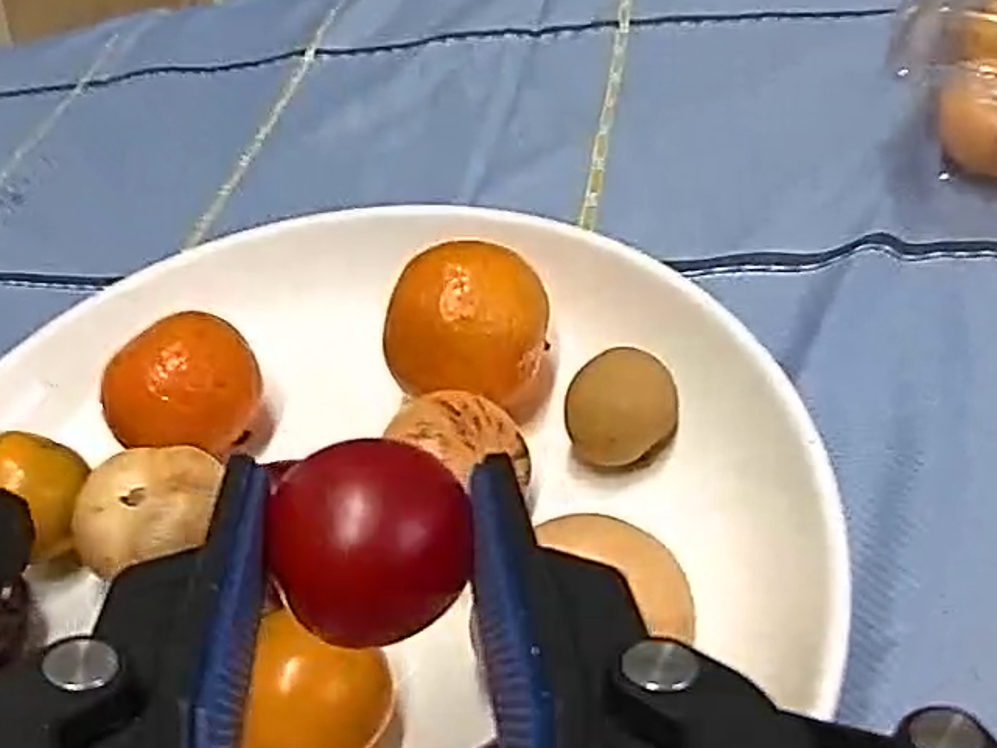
<question>How far would I have to move to get from the orange-yellow fruit located at [470, 310] to the tan round fruit located at [616, 408] in a straight line, in cm?</question>
<answer>4.3 centimetres</answer>
<question>Grasp planning: width of the tan round fruit located at [616, 408], in cm?</question>
<answer>2.8 centimetres</answer>
